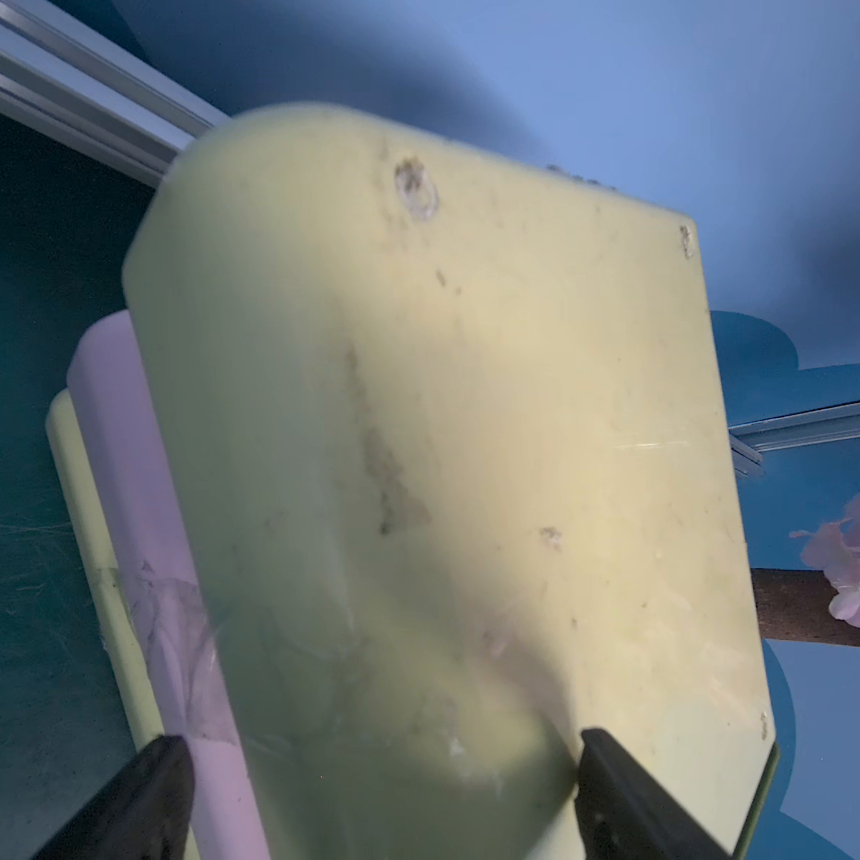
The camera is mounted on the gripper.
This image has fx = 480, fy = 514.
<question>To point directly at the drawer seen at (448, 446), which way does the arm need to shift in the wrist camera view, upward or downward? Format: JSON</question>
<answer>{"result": "up"}</answer>
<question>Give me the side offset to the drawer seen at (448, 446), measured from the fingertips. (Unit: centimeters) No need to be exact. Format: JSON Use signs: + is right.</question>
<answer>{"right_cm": 1}</answer>
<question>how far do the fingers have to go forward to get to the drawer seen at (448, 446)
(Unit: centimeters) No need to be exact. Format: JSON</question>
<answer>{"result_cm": 1}</answer>
